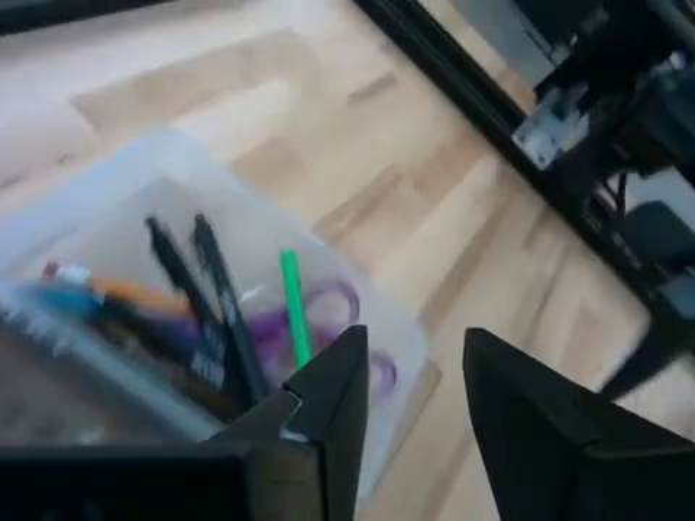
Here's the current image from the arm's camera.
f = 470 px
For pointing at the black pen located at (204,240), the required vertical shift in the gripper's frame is down.
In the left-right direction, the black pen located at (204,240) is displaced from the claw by 4.4 in left.
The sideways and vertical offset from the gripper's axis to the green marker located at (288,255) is 2.6 in left and 1.6 in down.
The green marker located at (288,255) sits 7.8 in from the gripper's fingertips.
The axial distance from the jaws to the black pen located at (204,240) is 6.8 in.
